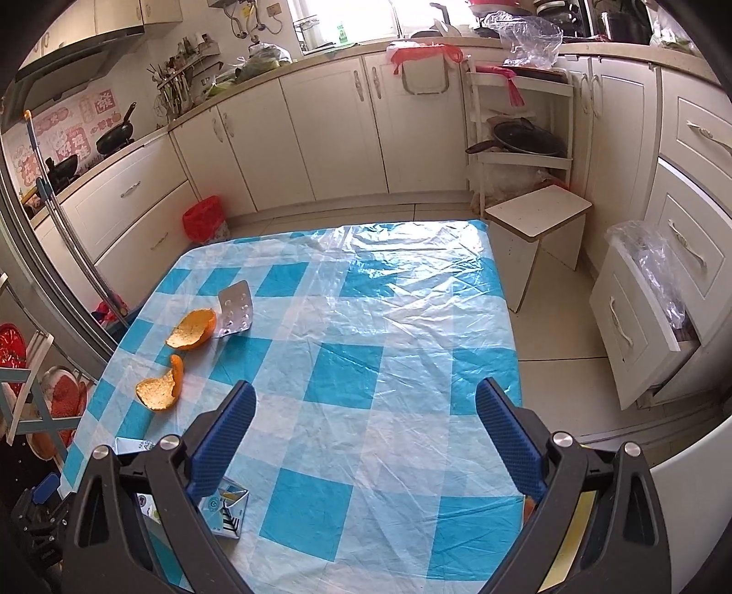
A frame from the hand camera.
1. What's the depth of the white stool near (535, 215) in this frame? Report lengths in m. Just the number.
0.611
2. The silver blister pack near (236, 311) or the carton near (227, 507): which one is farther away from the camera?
silver blister pack
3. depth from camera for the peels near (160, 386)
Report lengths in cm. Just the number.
22.4
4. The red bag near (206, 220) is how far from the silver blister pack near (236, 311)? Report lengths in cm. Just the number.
126.4
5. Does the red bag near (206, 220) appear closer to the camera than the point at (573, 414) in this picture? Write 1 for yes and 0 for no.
0
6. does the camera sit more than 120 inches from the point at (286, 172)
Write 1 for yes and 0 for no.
0
